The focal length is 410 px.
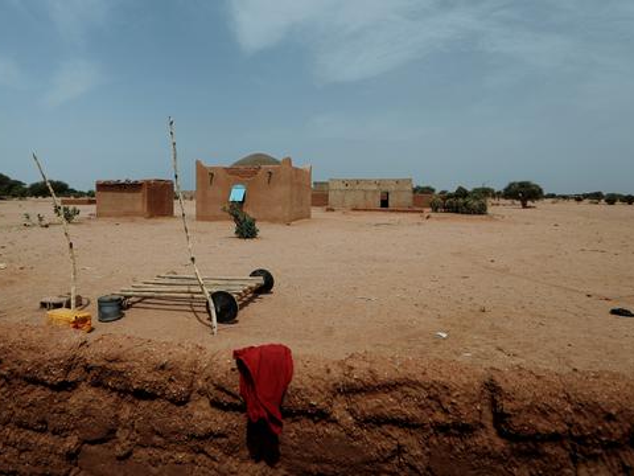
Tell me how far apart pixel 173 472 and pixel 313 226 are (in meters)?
15.7

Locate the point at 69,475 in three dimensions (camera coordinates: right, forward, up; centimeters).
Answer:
(-159, 248, -152)

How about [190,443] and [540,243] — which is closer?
[190,443]

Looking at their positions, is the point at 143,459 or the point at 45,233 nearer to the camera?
the point at 143,459

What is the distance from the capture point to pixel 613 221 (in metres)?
21.3

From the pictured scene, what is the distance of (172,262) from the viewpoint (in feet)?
28.3

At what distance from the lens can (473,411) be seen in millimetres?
2223

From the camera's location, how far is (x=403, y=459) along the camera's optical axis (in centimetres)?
227

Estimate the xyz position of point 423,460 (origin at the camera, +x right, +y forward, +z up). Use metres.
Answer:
(0.57, 2.26, -1.20)

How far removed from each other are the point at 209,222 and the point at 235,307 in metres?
14.5

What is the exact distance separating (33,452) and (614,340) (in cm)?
529

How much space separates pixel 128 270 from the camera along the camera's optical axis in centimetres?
766

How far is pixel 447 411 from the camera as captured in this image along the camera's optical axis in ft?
7.32

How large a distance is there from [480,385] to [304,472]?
1095 millimetres

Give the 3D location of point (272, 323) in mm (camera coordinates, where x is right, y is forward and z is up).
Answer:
(-544, 4853, -1023)

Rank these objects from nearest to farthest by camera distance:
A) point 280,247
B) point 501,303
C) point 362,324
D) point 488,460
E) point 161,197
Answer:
1. point 488,460
2. point 362,324
3. point 501,303
4. point 280,247
5. point 161,197

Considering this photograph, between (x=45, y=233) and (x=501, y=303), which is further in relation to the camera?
(x=45, y=233)

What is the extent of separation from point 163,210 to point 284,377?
19.4 m

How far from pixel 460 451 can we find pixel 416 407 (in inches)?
12.2

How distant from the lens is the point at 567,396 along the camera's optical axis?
218 cm

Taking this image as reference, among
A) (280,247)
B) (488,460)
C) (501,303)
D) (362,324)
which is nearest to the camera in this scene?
(488,460)

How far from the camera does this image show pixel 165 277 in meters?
6.40

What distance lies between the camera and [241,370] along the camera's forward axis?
2.33 meters
